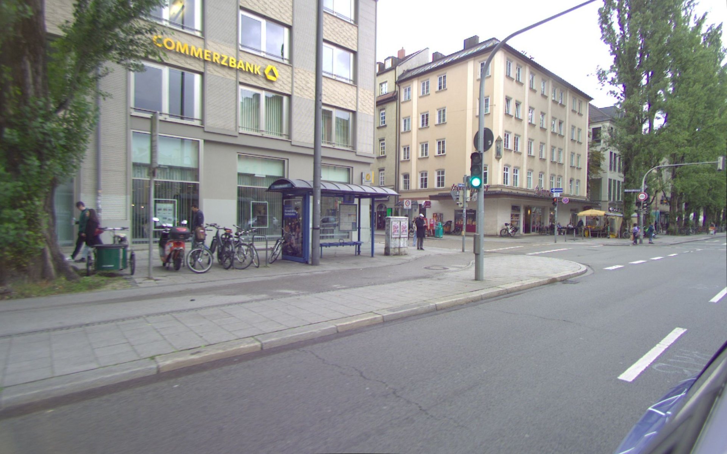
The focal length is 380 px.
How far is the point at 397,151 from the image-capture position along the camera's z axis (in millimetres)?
41167

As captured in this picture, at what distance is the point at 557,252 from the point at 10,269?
64.4ft

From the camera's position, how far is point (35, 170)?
268 inches

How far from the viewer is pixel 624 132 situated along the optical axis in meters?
31.1

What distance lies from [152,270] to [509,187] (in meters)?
30.6

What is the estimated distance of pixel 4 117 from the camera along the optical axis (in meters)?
6.62

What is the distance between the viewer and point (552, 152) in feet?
127

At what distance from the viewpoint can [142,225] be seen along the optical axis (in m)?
16.9

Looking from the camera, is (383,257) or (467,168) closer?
(383,257)

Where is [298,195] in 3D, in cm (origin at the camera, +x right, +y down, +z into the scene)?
(-191, -85, 1206)

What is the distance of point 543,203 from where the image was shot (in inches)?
1474

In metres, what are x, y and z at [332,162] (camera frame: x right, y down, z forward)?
(-1.44, -3.24, 20.90)

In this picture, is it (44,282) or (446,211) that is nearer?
(44,282)

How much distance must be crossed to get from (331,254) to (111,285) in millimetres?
8209

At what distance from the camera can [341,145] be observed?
21.6m

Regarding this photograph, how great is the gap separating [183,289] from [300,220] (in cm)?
503

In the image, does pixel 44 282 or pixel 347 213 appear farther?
pixel 347 213

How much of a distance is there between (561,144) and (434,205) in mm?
15785

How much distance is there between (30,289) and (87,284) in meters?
0.83

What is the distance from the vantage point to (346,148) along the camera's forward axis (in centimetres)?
2124

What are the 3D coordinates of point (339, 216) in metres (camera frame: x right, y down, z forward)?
(-0.75, -0.20, 14.45)

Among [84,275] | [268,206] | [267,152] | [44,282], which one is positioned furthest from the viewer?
[268,206]

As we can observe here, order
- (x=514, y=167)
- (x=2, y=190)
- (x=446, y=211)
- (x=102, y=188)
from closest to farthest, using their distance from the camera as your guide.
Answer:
(x=2, y=190) < (x=102, y=188) < (x=514, y=167) < (x=446, y=211)
